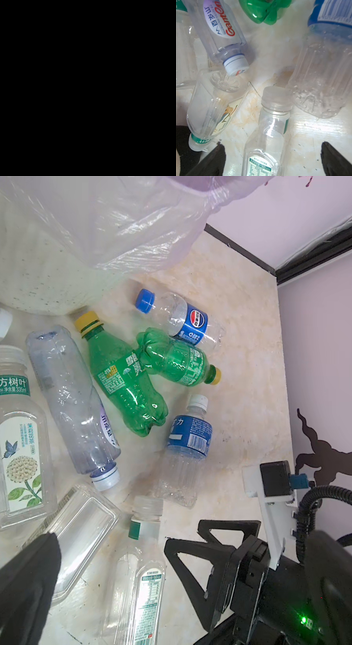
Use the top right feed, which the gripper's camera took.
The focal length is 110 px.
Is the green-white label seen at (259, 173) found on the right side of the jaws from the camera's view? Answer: no
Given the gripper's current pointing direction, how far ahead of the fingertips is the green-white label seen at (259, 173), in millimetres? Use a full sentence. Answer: Looking down the gripper's axis, the fingertips are behind the green-white label seen at (259, 173) by 17 millimetres.
